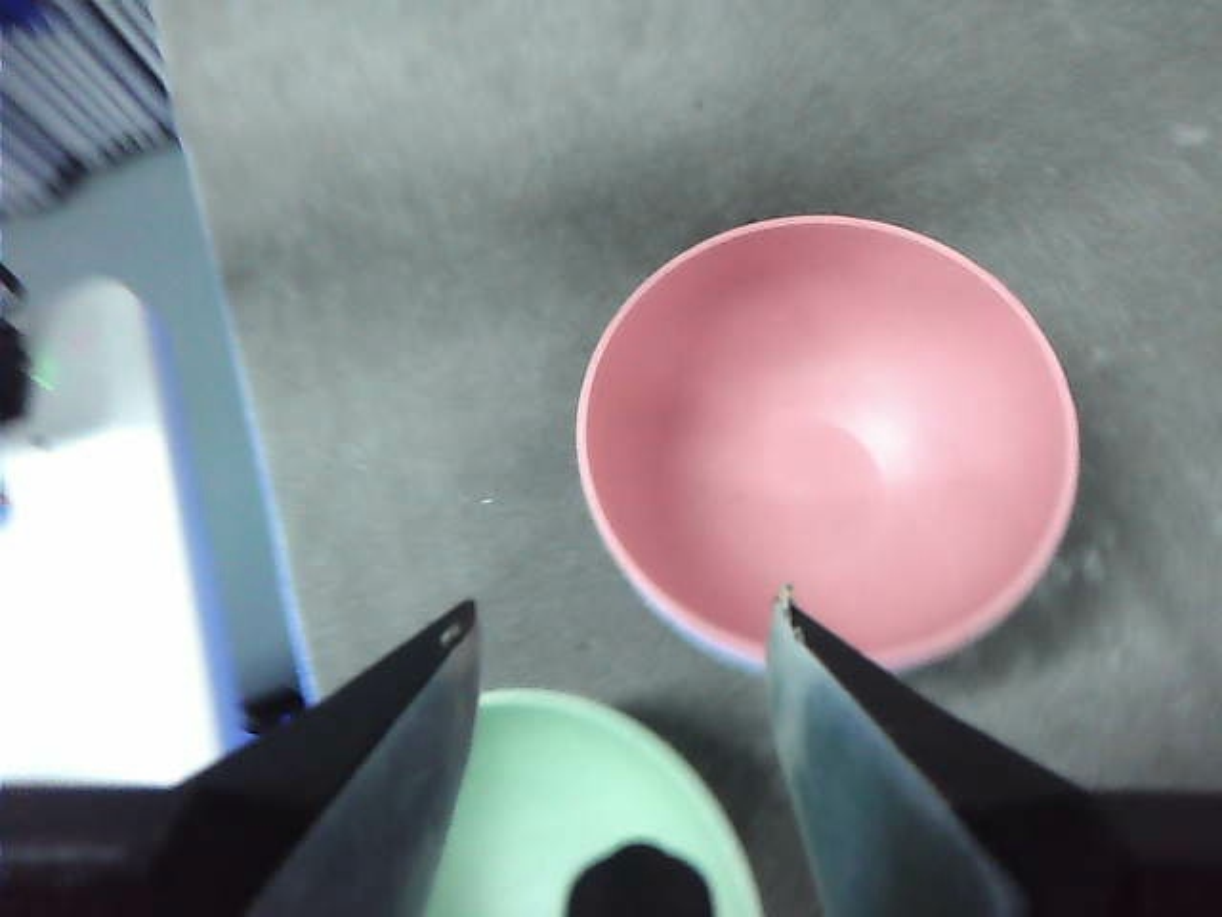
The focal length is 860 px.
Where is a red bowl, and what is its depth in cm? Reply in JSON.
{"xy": [825, 409], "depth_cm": 34.2}
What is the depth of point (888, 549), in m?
0.315
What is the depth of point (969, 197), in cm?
38.2
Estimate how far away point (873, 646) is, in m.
0.262
